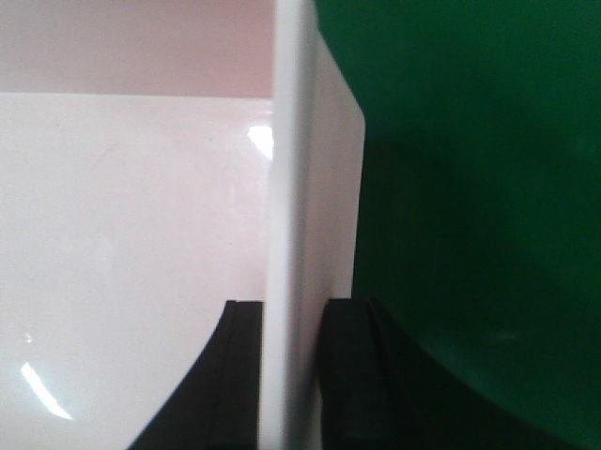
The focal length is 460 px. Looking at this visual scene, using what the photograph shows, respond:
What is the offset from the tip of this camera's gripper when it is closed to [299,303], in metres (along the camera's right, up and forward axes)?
(0.000, 0.014, -0.039)

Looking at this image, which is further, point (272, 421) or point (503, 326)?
point (503, 326)

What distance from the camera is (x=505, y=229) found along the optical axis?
0.211 meters

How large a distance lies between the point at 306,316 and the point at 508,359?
0.510 feet

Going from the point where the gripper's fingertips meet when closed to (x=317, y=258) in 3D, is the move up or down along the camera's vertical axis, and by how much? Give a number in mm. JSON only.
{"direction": "up", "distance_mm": 19}

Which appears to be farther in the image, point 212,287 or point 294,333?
point 212,287

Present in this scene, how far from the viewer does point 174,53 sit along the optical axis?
0.578 feet

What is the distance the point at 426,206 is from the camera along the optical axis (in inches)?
8.59

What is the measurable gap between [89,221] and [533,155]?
0.205 meters

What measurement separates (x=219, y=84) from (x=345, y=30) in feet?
0.240

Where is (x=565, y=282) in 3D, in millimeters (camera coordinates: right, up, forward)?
(115, -32, 203)

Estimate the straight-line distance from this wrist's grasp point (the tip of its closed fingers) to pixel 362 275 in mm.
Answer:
106

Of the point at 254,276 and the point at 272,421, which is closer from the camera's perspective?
the point at 272,421

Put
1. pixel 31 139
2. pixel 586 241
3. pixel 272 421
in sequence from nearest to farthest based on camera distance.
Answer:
1. pixel 272 421
2. pixel 586 241
3. pixel 31 139

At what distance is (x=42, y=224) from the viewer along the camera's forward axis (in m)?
0.224

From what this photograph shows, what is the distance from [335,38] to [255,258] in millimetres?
115

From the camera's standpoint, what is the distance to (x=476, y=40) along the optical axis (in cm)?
21.5

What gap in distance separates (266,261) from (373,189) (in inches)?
2.42

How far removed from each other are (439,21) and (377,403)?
0.193m

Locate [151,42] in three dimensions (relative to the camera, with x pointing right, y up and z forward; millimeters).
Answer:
(-54, 61, 169)

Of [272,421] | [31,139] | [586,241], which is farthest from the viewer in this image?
[31,139]

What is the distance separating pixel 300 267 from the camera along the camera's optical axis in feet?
0.270

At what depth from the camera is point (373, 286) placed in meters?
0.221

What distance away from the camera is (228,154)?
0.209 meters

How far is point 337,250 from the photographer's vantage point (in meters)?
0.153

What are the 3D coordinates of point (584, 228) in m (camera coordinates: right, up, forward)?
(0.122, -0.008, 0.202)

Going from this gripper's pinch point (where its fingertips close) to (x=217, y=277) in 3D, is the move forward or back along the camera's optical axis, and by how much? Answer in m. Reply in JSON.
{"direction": "forward", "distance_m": 0.085}
